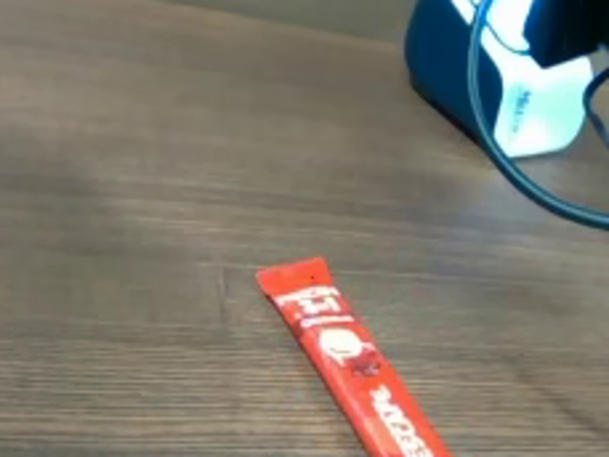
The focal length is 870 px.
Input: Can you tell how far the surface at <493, 421> is from the camera?
Output: 35.3cm.
Input: For this image, determine the depth of the surface at <144, 341>.
Output: 34.0cm.
Input: Estimate the distance that separates the surface at <190, 429> and the surface at <224, 256>.
Output: 10.3cm.
